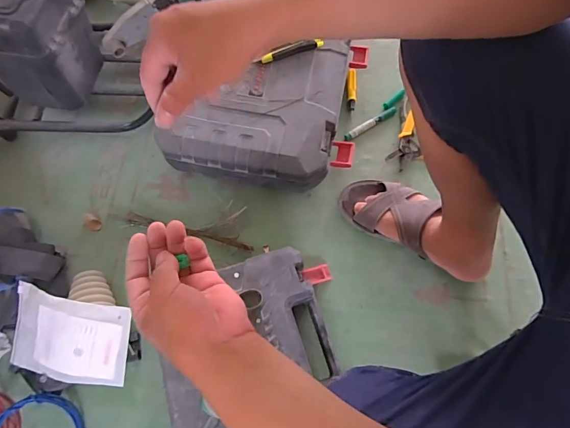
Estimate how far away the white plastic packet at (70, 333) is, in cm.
63.1
